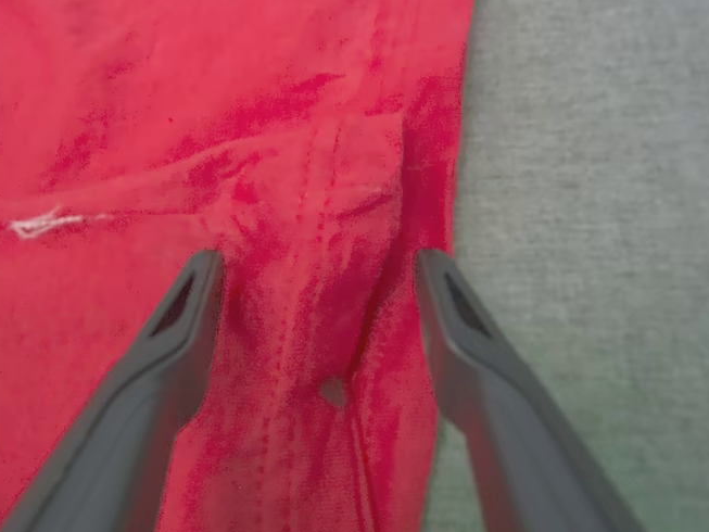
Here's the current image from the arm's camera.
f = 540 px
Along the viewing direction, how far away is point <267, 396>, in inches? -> 4.1 in
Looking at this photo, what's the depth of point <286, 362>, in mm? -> 103 mm
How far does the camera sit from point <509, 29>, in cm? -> 13.5 cm
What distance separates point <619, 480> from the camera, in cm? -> 9.6 cm
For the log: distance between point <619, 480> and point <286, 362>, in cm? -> 6.2 cm
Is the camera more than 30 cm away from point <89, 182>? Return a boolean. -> False
